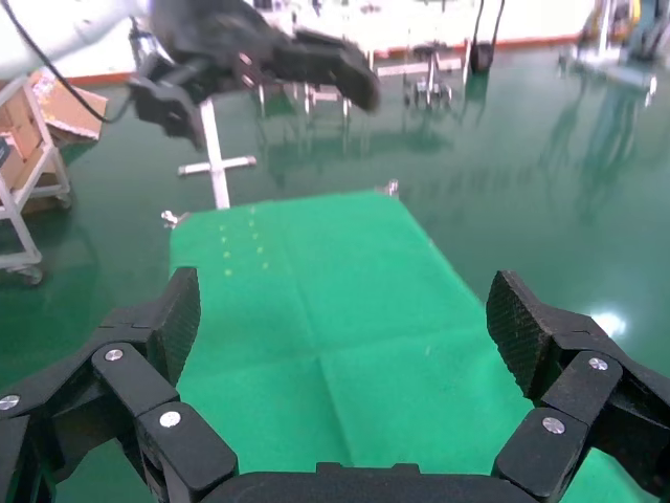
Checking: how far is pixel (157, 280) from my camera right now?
66.9 in
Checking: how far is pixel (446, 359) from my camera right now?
29.2 in
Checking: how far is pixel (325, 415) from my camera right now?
26.6 in
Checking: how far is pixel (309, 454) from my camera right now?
24.7 in
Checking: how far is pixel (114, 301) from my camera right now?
63.8 in
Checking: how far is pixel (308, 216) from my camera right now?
43.9 in
